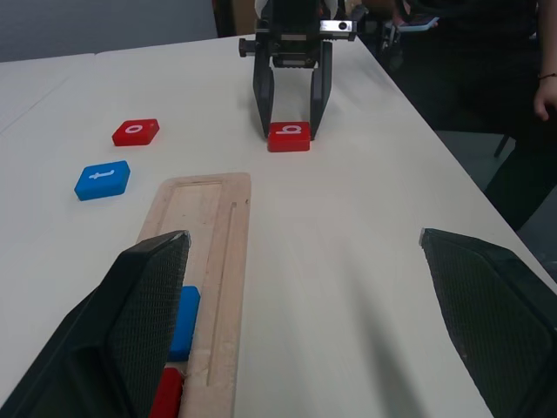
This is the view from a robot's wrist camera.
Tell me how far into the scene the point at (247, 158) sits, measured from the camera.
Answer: Approx. 24.8 cm
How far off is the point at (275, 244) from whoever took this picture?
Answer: Approx. 18.0 cm
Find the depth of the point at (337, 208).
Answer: Approx. 20.0 cm
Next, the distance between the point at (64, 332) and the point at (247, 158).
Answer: Approx. 19.9 cm
